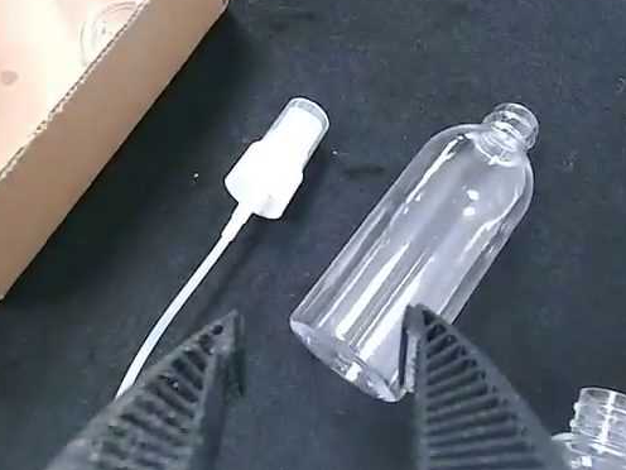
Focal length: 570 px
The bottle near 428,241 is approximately 0.045 m in width.
